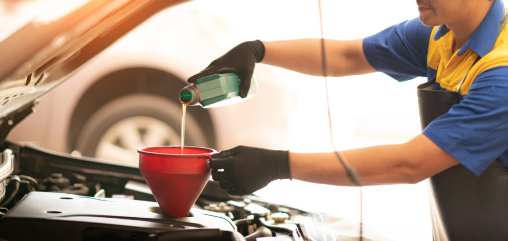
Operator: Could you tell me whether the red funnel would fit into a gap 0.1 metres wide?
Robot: no
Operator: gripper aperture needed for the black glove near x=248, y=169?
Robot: 0.11 metres
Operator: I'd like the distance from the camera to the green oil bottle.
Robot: 1.84 metres
